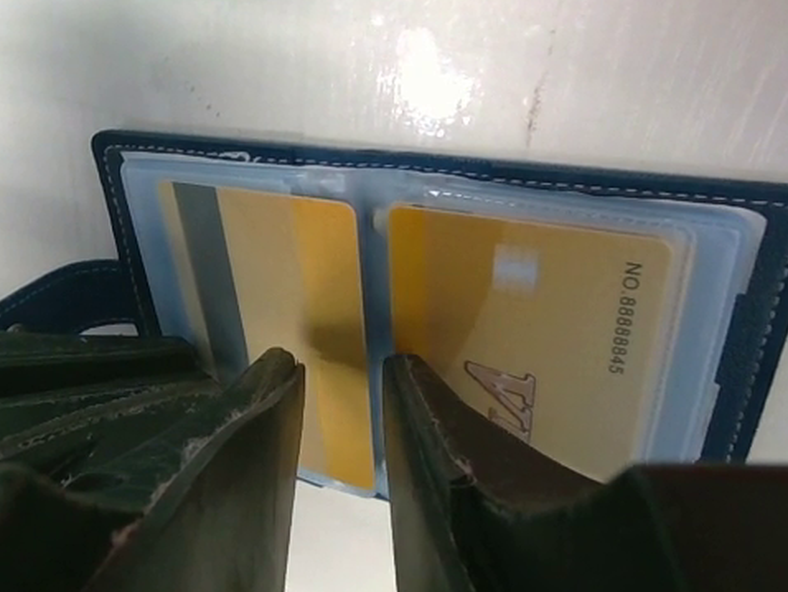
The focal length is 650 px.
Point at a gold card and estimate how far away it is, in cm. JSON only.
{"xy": [541, 320], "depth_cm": 13.1}
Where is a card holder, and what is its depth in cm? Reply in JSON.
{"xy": [772, 223], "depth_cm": 11.2}
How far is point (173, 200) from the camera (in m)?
0.156
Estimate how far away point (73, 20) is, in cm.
15.2
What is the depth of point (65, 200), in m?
0.182
